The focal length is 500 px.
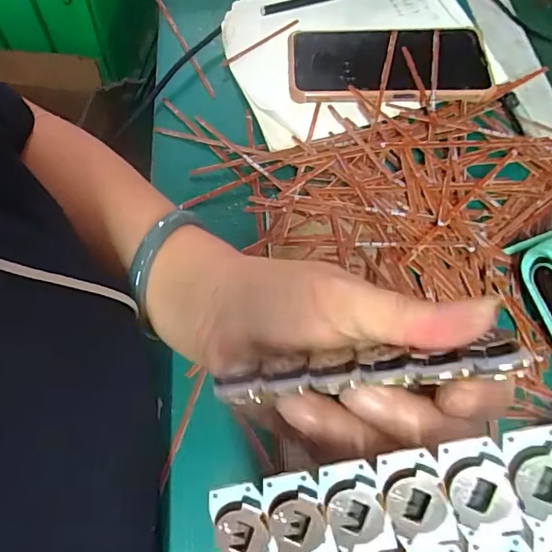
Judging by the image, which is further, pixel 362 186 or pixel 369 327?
pixel 362 186

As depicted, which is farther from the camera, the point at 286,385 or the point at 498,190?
the point at 498,190

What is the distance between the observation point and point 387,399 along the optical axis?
0.182 metres

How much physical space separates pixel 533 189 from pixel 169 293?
286mm

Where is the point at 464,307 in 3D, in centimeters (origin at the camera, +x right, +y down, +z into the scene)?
(6.3, 0.9, 18.2)

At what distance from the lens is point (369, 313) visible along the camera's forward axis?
19.4 centimetres

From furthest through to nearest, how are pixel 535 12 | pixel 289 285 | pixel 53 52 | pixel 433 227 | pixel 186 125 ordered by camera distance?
pixel 53 52, pixel 535 12, pixel 186 125, pixel 433 227, pixel 289 285

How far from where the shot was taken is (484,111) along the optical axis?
1.335ft

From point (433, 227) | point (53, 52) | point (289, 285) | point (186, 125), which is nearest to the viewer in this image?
point (289, 285)

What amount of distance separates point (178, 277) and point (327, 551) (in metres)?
0.127

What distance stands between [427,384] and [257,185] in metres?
0.228

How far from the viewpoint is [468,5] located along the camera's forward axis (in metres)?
0.460

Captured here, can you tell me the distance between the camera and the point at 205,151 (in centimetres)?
39.2

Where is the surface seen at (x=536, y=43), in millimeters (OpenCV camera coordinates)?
(242, -219, 467)

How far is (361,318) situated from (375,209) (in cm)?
17.3

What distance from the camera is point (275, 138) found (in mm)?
384

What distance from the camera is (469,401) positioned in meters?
0.181

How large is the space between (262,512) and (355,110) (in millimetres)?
324

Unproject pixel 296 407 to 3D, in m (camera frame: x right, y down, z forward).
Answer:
(0.006, 0.044, 0.186)

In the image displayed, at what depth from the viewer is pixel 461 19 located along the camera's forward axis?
0.438 metres

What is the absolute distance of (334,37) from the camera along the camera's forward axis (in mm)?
422

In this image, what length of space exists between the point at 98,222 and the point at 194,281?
0.062m

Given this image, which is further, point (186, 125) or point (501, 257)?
point (186, 125)
